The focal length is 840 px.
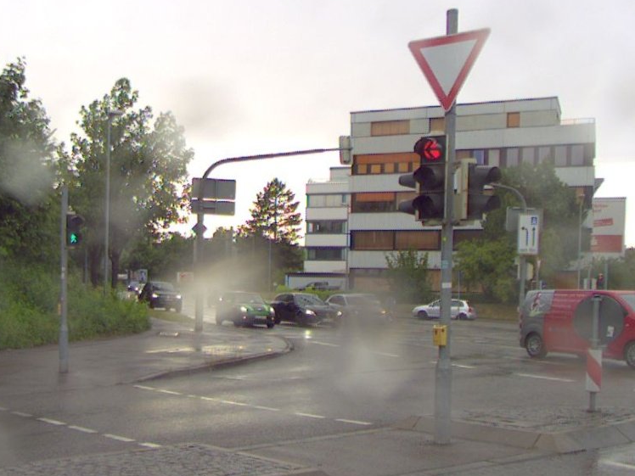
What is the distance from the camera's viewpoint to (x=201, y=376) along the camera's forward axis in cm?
1418

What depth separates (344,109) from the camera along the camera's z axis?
30.1ft

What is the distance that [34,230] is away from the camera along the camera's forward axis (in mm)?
30818

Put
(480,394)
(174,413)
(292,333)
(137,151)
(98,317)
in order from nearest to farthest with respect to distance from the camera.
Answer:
(174,413) < (480,394) < (98,317) < (292,333) < (137,151)

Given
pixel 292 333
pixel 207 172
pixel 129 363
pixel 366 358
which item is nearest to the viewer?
pixel 129 363

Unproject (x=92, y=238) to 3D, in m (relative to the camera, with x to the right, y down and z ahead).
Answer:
(-14.02, -0.07, 51.04)

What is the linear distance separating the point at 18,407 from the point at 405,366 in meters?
9.81

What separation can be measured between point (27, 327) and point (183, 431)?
11.6m

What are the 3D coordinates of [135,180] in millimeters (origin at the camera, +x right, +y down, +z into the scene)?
(-10354, -3198, 47063)

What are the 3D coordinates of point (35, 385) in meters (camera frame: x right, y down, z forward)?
(-4.21, 2.12, 11.95)

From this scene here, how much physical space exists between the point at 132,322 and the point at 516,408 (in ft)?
53.7

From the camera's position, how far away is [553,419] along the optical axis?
11.1m

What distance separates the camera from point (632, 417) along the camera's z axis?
1084cm

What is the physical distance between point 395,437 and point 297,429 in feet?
3.32

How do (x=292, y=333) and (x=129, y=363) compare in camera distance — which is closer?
(x=129, y=363)

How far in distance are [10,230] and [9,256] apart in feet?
2.70

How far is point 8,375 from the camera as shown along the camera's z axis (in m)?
12.7

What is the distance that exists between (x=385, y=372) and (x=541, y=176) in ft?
164

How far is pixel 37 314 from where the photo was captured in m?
19.2

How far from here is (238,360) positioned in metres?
17.8

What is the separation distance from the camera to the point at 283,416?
10.1 m

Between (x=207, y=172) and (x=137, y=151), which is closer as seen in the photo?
(x=207, y=172)

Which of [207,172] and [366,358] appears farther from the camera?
[207,172]
